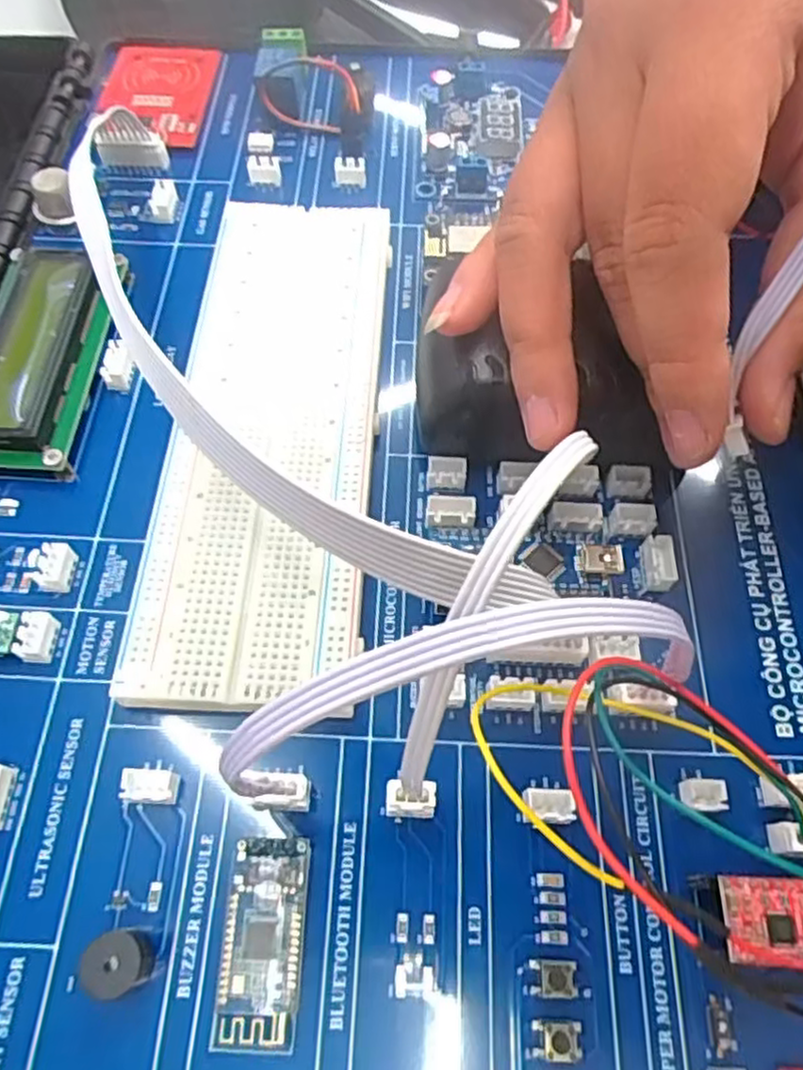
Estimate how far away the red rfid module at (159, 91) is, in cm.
27.0
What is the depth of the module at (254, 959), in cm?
14.4
